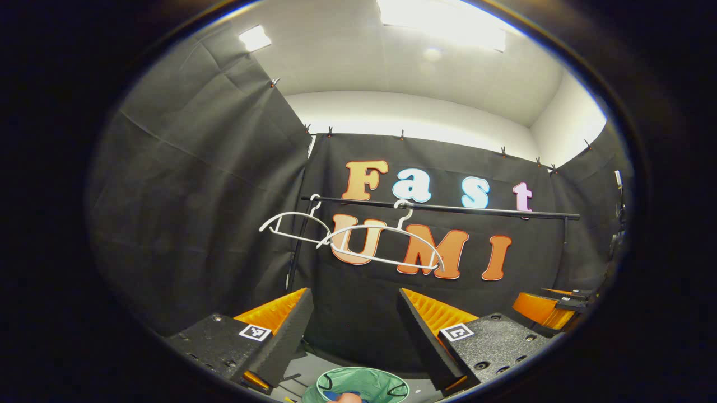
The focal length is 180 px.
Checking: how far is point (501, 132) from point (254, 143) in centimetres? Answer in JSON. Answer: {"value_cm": 246.2}
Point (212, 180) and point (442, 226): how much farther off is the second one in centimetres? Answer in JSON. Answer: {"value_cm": 36.0}
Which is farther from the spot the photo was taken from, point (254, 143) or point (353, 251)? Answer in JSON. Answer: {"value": "point (353, 251)"}
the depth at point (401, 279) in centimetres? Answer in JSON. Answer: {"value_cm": 86.2}
